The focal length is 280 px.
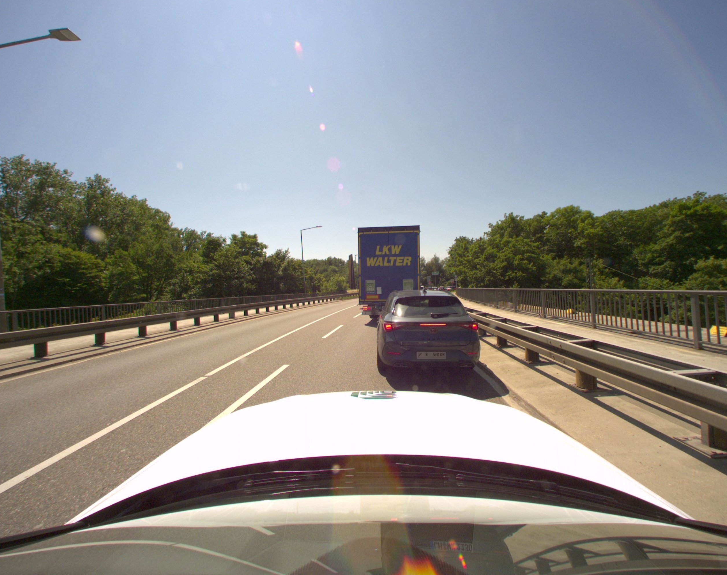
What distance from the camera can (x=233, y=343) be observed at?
799 centimetres

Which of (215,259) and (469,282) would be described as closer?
(215,259)

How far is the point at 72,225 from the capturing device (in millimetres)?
49153

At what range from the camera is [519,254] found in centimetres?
4682

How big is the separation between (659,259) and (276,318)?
64.2m

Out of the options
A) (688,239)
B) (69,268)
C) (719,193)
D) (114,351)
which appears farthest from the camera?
(719,193)

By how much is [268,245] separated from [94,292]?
23.2 metres

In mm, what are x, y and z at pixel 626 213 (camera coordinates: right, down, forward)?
(52442, -14604, 54091)

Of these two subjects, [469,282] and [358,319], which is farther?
[469,282]

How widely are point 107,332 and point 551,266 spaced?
54784mm

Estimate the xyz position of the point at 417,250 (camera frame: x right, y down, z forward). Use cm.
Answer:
(223, -152, 1146)

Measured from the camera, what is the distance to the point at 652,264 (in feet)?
156

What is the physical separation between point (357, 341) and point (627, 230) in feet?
230

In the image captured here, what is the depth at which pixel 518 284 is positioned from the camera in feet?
134

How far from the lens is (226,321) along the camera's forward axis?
13.1 m

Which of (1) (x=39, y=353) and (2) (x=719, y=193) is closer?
(1) (x=39, y=353)

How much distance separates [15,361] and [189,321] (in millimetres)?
7320

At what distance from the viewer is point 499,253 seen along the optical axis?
47097mm

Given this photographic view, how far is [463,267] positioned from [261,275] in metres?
33.0

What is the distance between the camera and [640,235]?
173ft

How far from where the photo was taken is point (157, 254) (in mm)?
37851

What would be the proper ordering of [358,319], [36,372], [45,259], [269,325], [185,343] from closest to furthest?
[36,372], [185,343], [269,325], [358,319], [45,259]

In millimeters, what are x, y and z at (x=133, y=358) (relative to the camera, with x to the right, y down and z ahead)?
(-5327, 1616, 6625)
